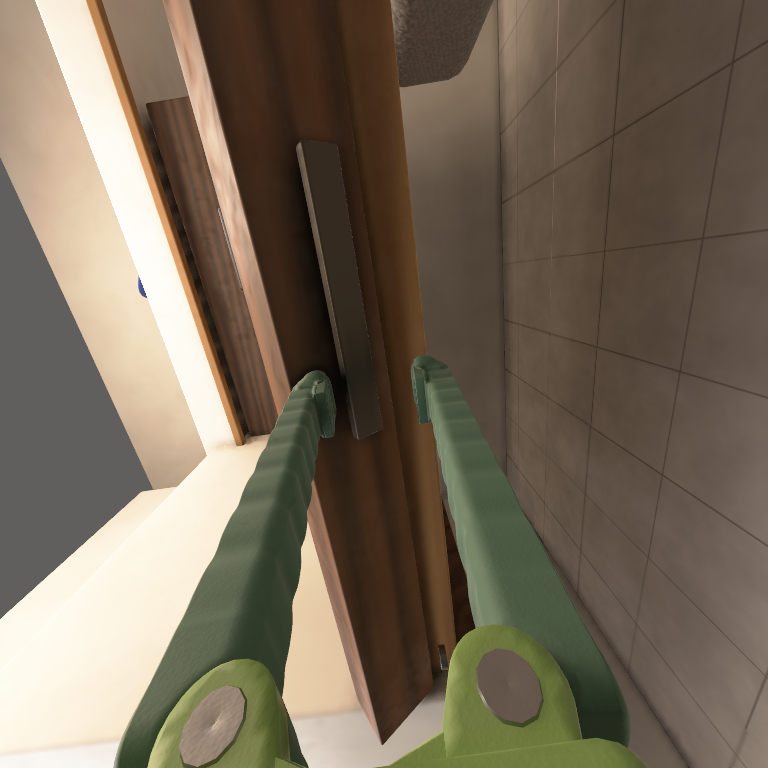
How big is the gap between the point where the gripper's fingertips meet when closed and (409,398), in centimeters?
7.9

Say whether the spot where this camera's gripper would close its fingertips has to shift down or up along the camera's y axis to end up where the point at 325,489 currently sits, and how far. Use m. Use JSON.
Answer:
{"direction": "down", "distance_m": 0.085}

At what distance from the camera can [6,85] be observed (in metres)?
1.383

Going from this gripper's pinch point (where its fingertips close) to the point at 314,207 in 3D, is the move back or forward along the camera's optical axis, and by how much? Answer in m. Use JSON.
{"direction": "back", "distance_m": 0.043}

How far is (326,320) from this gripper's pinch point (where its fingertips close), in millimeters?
64

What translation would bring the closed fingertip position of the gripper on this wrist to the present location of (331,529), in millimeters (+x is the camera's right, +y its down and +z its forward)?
(-38, 124, 39)

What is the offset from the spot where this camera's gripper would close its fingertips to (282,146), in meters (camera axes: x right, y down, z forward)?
(-0.056, -0.156, -0.038)

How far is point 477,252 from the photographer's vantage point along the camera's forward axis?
5.441ft

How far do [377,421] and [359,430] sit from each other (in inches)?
0.69

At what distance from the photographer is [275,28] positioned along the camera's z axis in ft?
0.598

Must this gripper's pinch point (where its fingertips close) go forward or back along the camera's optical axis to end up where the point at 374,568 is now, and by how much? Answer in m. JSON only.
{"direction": "forward", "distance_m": 0.079}

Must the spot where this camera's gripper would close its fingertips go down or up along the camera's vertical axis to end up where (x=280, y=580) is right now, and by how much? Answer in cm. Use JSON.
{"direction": "down", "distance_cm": 4.9}

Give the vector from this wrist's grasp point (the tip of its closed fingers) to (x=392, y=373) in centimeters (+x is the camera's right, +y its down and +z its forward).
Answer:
(1.7, -1.5, 6.2)

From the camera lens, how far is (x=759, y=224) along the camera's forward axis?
1.839 ft

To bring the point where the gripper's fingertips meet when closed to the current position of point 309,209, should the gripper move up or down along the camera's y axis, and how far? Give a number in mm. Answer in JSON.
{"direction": "up", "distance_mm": 116}

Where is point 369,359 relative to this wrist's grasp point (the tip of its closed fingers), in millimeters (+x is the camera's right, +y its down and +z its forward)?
(-3, -24, 0)

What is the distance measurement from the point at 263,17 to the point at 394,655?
0.565 m

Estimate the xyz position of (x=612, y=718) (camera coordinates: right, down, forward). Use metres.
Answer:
(0.036, 0.052, 0.048)

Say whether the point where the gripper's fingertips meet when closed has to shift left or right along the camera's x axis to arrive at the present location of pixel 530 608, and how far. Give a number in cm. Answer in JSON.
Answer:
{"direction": "right", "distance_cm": 3.7}
